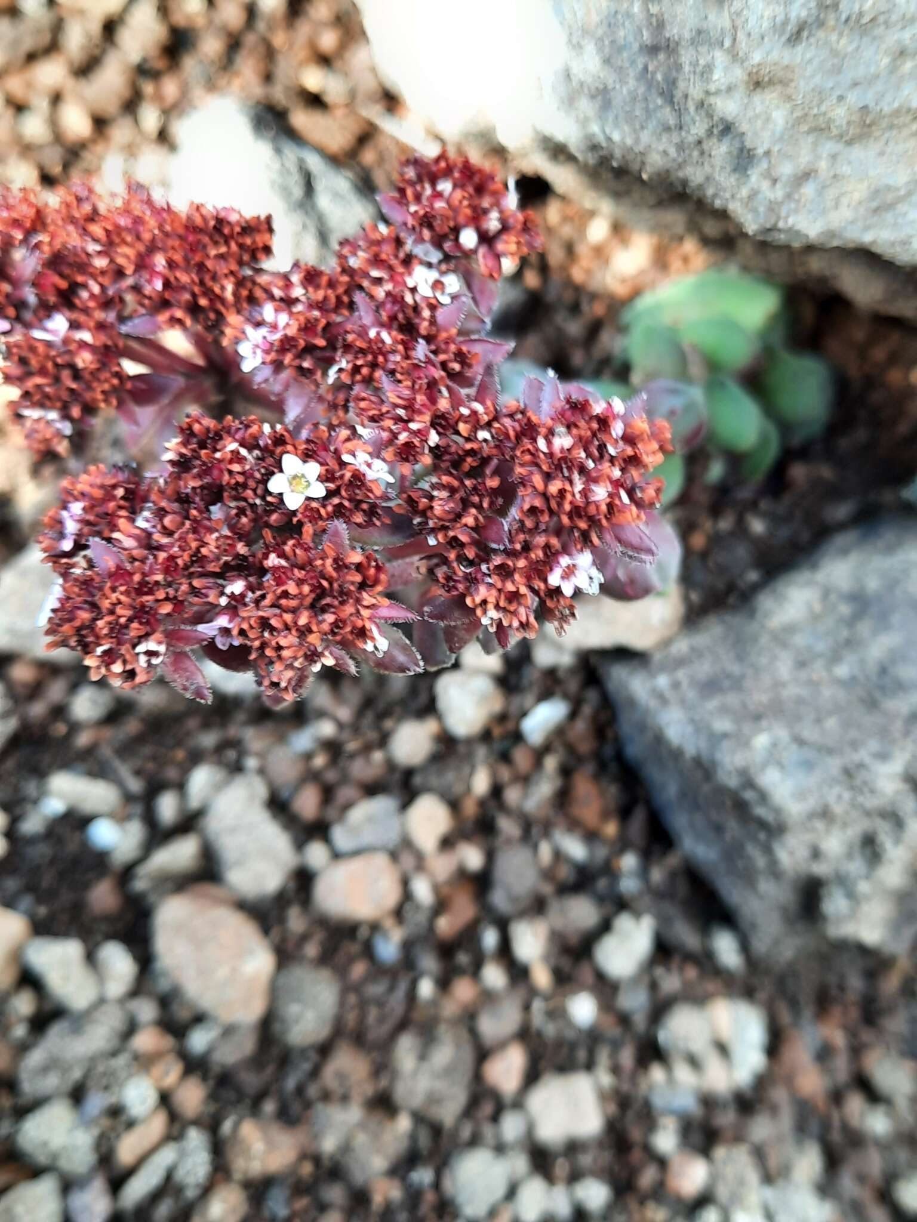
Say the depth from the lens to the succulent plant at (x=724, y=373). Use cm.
About 28.7cm.
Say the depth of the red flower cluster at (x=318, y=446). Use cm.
About 21.4cm.
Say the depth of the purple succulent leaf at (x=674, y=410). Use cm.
About 26.3cm.
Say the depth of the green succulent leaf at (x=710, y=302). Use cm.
About 28.7cm.
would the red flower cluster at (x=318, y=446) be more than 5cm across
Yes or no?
Yes.
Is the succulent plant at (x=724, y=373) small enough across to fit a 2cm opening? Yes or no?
No.
